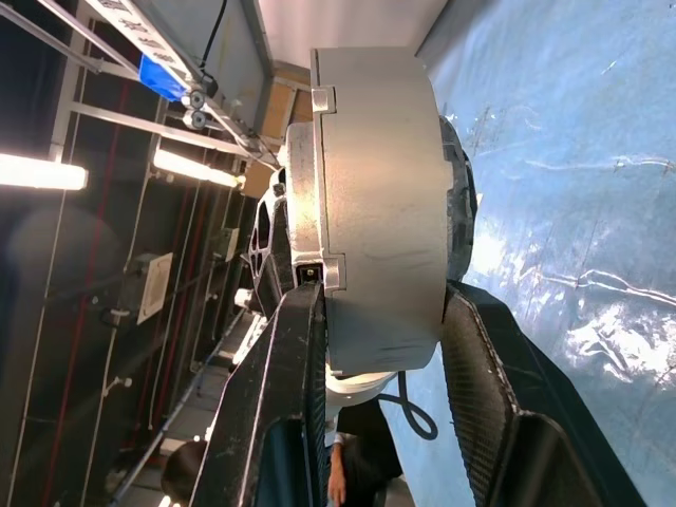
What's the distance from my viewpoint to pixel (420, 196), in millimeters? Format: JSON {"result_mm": 86}
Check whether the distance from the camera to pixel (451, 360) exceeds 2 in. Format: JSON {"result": true}
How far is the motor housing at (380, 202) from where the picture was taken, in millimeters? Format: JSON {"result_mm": 86}
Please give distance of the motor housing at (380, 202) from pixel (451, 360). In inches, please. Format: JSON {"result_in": 1.4}
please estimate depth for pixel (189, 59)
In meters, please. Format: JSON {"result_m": 0.604}
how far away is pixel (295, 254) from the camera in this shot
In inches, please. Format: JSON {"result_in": 3.8}
